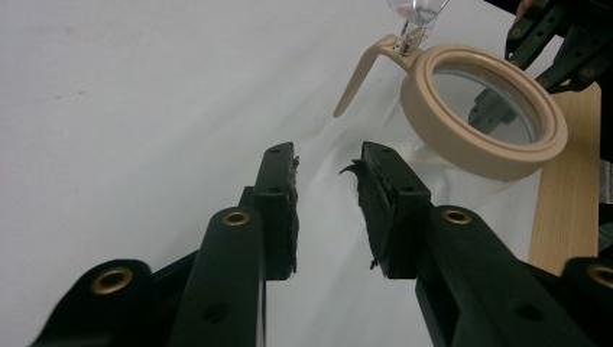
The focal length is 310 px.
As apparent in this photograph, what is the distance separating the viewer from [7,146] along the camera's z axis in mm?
181

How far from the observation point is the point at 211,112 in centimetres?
22.9

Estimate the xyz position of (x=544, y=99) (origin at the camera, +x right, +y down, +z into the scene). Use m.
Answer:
(0.124, -0.039, 0.162)

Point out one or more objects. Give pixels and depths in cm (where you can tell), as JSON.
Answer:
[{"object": "thick beige collar", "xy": [483, 110]}, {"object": "curved beige lever", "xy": [360, 70], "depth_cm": 18.9}]

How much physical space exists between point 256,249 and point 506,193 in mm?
254

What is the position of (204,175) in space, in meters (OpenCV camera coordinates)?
(-0.065, 0.001, 0.199)

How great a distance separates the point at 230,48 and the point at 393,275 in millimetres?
250

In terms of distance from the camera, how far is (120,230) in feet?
0.56

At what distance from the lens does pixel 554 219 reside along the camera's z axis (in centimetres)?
25.3

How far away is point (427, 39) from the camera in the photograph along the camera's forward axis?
1.156 feet

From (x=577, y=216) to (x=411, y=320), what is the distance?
19.4cm

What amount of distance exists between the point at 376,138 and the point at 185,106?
14.8 cm

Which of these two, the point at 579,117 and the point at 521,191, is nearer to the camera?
the point at 521,191

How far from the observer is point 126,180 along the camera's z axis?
186 mm

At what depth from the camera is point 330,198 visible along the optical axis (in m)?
0.21

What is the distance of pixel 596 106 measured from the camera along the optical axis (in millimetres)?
374

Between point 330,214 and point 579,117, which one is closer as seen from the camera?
point 330,214

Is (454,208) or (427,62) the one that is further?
(427,62)
